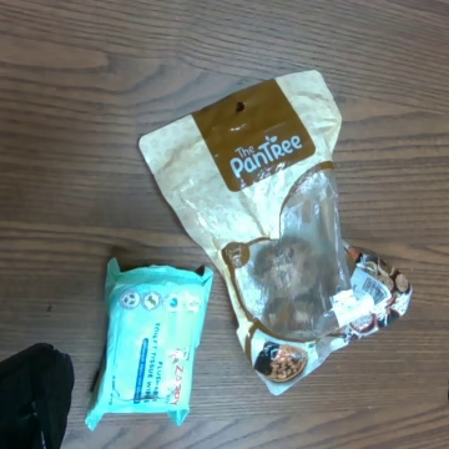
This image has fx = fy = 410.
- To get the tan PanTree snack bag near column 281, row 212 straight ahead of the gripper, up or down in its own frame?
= down
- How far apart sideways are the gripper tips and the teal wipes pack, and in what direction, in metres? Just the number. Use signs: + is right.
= -0.077
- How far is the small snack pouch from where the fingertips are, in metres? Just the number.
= 0.226
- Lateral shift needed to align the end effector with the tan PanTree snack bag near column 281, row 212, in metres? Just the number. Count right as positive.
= +0.018
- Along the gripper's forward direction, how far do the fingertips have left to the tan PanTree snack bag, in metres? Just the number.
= 0.203
